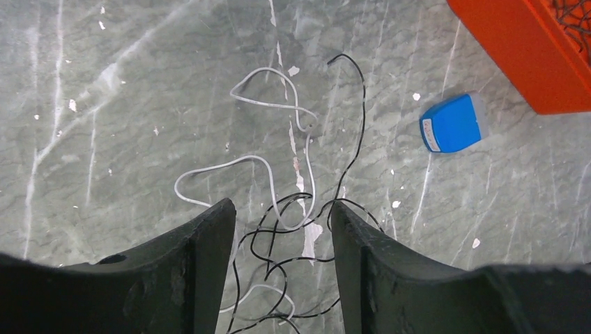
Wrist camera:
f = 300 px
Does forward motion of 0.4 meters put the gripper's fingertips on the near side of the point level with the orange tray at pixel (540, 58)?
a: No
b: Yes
a
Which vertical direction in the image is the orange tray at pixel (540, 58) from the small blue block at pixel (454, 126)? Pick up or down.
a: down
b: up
b
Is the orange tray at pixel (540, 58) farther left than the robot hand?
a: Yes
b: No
b
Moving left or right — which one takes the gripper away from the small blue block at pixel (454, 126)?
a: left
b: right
a
